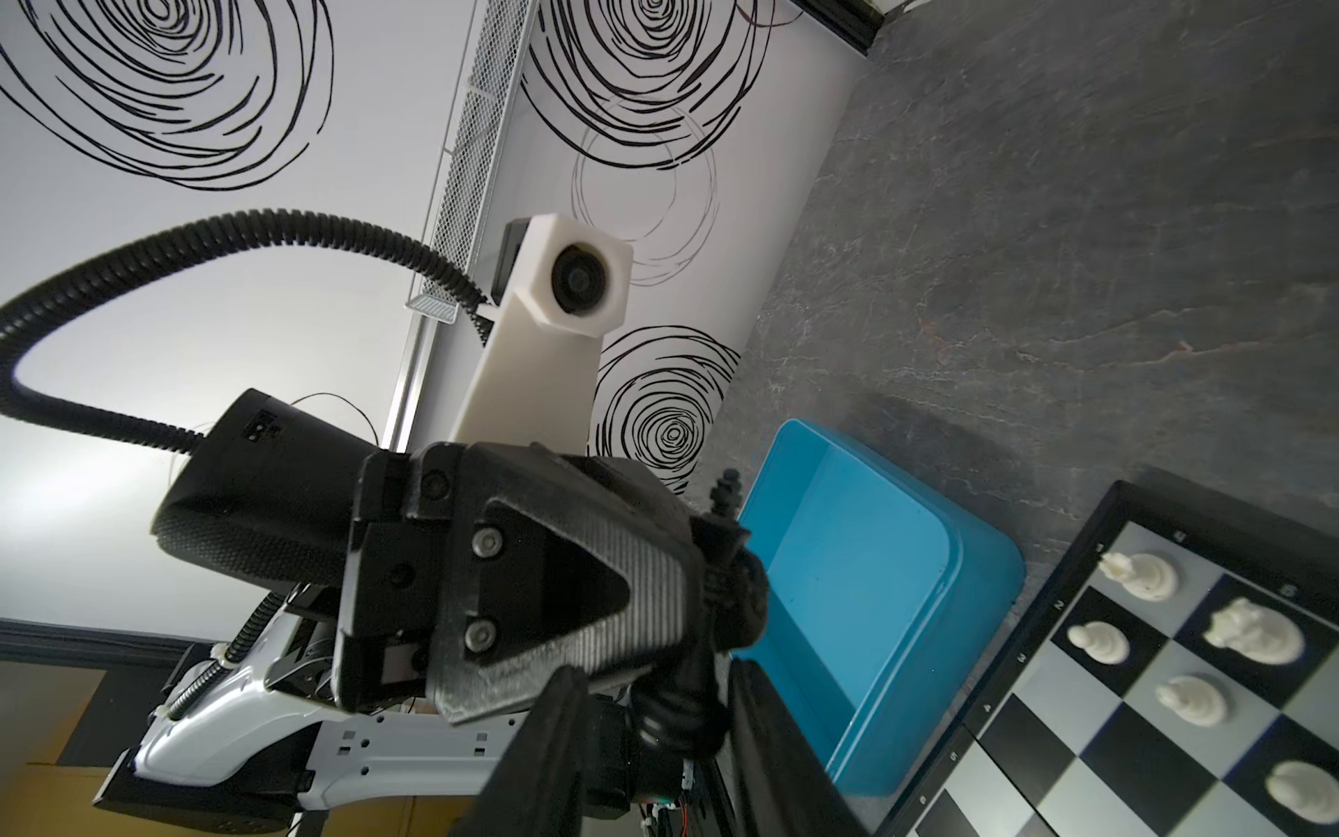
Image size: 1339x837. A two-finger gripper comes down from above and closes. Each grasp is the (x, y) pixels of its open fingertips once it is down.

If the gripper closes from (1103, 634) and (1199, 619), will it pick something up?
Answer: No

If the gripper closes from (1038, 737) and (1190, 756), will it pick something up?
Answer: No

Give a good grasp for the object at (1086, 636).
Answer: [[1061, 645], [1145, 635]]

